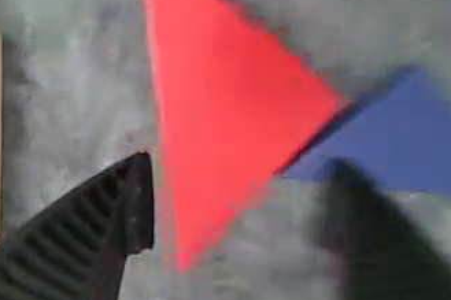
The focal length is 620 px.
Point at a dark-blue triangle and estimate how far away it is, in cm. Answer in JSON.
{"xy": [402, 133], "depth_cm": 17.4}
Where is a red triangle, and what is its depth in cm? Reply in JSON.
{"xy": [240, 104], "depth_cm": 16.9}
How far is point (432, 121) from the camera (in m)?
0.173
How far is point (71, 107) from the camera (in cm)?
17.5
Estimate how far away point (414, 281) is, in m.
0.092
